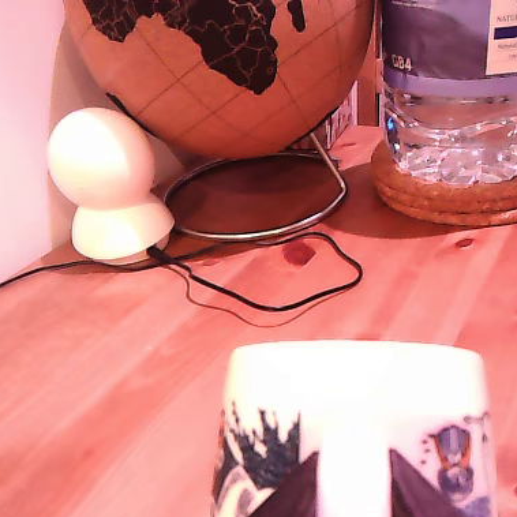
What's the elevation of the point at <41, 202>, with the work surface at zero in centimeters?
around 4.3 cm
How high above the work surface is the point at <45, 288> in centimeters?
around 0.0 cm
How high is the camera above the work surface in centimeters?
around 25.2 cm
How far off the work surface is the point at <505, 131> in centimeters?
around 7.6 cm
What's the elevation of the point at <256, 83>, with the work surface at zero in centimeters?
around 13.4 cm
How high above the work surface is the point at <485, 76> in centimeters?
around 12.2 cm
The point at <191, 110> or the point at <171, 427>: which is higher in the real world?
the point at <191, 110>
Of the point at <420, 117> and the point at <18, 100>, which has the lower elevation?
the point at <420, 117>
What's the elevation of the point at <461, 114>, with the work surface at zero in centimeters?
around 9.4 cm
